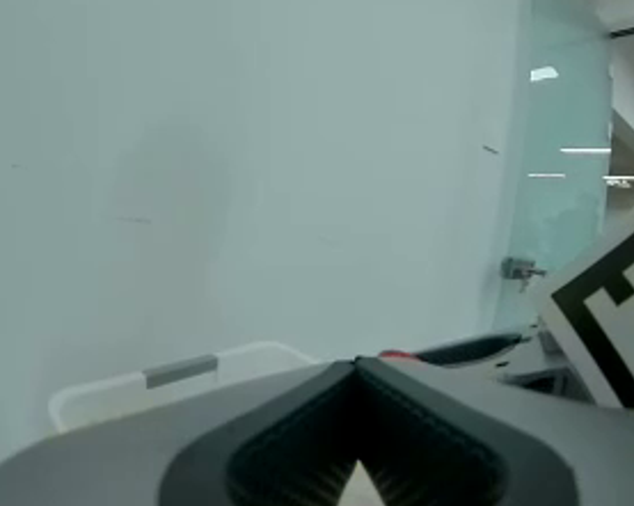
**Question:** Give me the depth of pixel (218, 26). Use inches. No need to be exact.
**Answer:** 26 in from the camera.

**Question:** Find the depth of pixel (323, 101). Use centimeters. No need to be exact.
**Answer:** Roughly 81 cm.

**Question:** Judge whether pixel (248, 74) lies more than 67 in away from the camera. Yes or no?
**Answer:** No

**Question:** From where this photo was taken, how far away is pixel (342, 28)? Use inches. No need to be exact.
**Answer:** I'd say 30 in.

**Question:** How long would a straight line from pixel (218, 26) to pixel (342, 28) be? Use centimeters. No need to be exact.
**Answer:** It comes to 32 cm.

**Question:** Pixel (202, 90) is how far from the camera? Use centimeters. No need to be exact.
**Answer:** About 68 cm from the camera.

